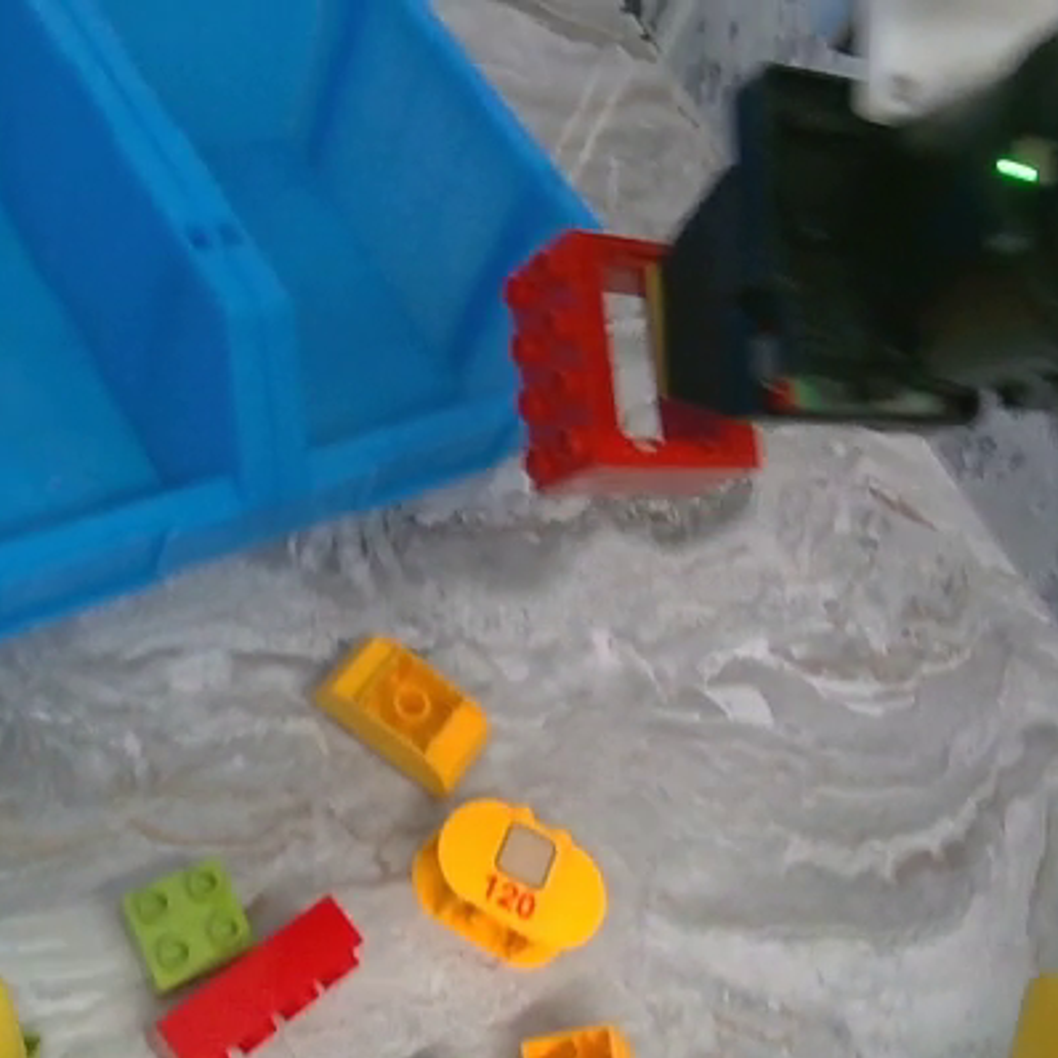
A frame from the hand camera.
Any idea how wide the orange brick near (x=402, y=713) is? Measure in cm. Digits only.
3.7
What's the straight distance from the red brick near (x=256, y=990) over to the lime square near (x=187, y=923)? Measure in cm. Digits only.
3.2
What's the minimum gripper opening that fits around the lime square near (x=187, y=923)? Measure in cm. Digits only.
3.3
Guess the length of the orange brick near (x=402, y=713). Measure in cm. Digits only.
6.1
